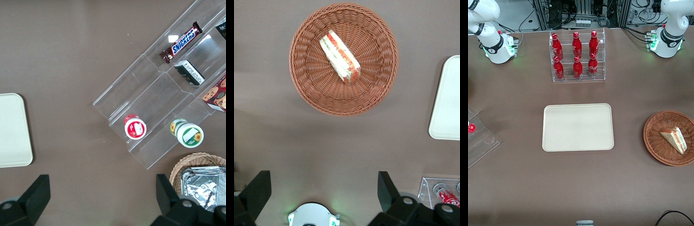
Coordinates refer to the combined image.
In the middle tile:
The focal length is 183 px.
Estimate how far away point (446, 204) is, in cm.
9.9
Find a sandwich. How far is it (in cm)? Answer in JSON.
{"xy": [339, 55], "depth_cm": 44.1}
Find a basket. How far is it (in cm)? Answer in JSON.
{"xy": [314, 84], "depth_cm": 54.8}
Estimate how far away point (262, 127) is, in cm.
60.8
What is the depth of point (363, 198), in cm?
69.3
